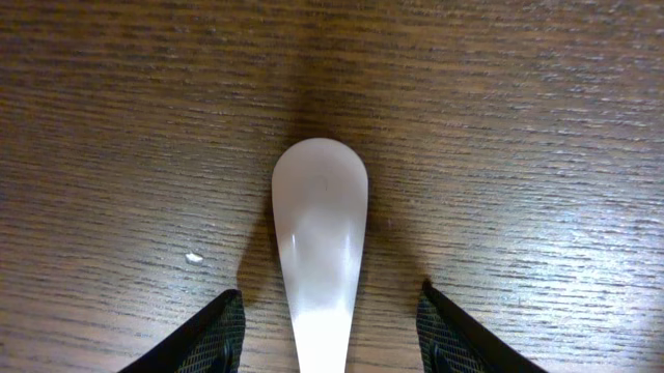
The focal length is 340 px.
Quick one: depth of the surface at (339, 250) (m)?
0.08 meters
Compute the depth of the surface at (215, 348) in camera coordinates. Use m.
0.07 meters
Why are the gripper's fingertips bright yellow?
They aren't yellow; they're black.
Estimate the distance from the camera to the point at (320, 238). Use m.
0.08 meters
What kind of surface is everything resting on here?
It is a dark brown surface with a visible wood grain.
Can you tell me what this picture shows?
A pale, smooth object with a rounded end that narrows along its length lies on a brown wood-grain surface, with two dark, ridged gripper tips at the bottom edge.
